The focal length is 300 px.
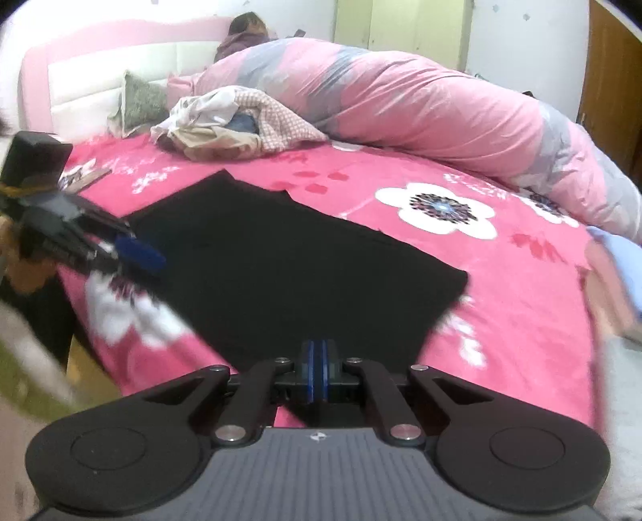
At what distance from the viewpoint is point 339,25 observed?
1.80 m

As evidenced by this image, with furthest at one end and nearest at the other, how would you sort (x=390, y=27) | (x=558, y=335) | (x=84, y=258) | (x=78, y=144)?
1. (x=390, y=27)
2. (x=78, y=144)
3. (x=558, y=335)
4. (x=84, y=258)

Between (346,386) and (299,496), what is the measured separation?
0.179 feet

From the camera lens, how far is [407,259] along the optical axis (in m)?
0.35

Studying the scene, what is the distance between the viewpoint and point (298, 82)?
736 millimetres

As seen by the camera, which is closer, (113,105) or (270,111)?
(270,111)

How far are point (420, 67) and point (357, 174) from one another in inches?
14.97

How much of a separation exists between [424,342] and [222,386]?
21.7 cm

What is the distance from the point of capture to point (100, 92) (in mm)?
806

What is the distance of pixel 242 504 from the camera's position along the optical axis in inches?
1.46

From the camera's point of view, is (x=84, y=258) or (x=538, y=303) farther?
(x=538, y=303)

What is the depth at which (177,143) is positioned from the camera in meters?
0.67

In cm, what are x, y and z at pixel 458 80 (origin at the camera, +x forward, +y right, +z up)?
(60.8, 36.7, 51.4)

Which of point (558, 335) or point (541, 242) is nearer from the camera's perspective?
point (558, 335)

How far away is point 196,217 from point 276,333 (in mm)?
258

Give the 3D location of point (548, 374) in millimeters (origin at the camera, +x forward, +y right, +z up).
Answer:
(239, 245, -106)

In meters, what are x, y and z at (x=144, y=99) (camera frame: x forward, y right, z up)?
(0.865, -0.671, 0.675)

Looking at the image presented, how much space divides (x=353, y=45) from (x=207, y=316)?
2463 millimetres

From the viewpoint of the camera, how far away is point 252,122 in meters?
0.68

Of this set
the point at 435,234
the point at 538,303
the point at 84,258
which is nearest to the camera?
the point at 84,258

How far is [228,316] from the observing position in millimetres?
266

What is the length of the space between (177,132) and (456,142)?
718mm

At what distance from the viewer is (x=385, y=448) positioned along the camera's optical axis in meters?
0.05
